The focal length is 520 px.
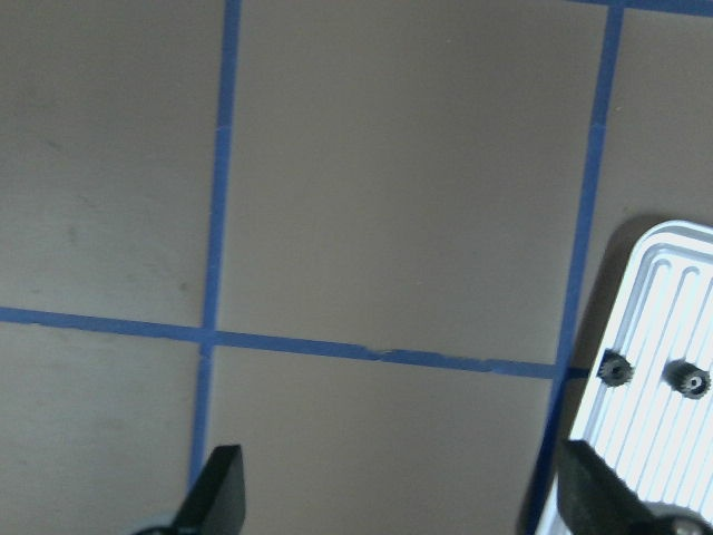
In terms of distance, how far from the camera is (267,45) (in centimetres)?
32.3

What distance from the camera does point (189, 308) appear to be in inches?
13.61

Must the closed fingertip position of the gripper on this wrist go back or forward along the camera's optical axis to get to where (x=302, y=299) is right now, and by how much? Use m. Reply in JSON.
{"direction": "forward", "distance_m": 0.184}

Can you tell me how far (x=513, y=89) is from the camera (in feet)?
1.069

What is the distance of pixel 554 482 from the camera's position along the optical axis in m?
0.353

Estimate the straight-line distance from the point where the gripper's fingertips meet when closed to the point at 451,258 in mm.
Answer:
197

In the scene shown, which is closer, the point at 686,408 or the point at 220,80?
the point at 220,80

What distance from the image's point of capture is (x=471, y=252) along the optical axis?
0.340m

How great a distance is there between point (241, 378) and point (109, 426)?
9.9 cm

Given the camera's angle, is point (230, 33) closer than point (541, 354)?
Yes

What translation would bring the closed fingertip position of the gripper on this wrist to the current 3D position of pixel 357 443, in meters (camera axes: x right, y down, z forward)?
(-0.013, 0.063, 0.197)

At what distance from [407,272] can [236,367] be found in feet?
0.432

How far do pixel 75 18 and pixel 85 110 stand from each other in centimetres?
5.7

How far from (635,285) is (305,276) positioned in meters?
0.217

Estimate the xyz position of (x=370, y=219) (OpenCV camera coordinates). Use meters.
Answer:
(0.008, -0.032, 0.337)

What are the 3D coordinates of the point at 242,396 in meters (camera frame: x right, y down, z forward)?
(-0.079, 0.088, 0.354)

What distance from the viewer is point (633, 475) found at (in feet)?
1.168

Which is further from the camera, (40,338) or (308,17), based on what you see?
(40,338)

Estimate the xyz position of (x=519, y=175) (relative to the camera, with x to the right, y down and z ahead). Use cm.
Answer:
(10.3, -5.9, 33.3)

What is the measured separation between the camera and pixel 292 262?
0.341m

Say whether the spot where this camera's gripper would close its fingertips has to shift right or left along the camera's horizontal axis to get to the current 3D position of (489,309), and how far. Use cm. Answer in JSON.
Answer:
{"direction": "right", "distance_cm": 7.5}

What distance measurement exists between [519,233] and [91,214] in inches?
11.00

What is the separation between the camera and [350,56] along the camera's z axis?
0.324 metres

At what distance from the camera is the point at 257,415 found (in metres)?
0.355

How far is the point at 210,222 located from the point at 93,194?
78 mm
